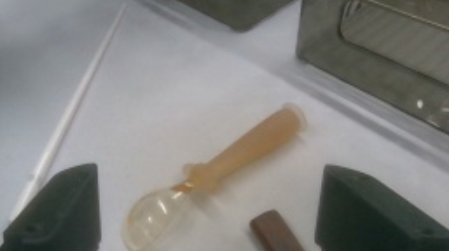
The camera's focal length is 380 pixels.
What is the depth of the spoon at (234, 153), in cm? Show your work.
Physical size ~ 13.1 cm
Edges: (123, 239), (298, 106)
Size in the image = sqrt((298 - 123)**2 + (239 - 106)**2) = 220 px
Distance = focal length * physical size / size in the image = 380 * 13.1 / 220 = 22.6 cm
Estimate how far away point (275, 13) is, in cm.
32.8
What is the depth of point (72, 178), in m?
0.091
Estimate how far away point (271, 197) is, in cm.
21.3
